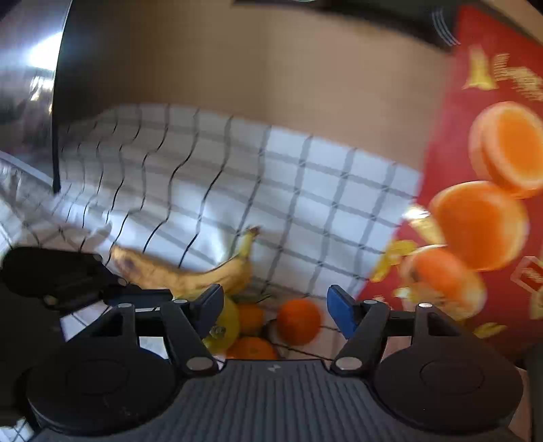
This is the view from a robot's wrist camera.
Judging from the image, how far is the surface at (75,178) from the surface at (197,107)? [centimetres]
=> 24.4 cm.
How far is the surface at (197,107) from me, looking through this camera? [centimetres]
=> 27.3 cm.
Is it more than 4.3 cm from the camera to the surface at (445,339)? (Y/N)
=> Y.
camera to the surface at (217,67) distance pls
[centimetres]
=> 24.1 cm.
